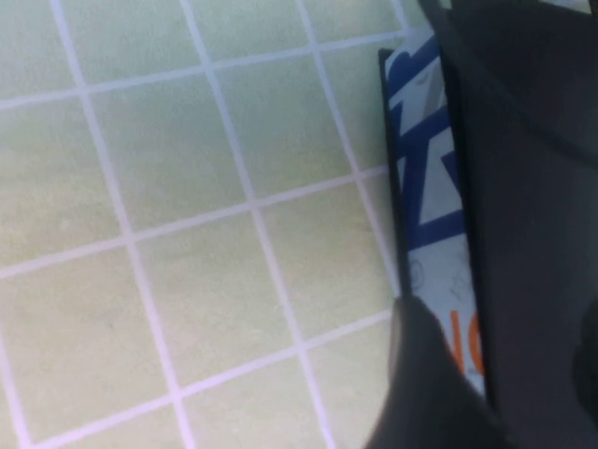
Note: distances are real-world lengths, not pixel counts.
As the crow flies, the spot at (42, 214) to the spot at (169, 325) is 4.7 centimeters.
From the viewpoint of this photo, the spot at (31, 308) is 15.4 centimeters away.
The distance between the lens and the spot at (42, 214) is 16.0 centimeters.
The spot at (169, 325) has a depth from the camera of 16.3 centimeters.
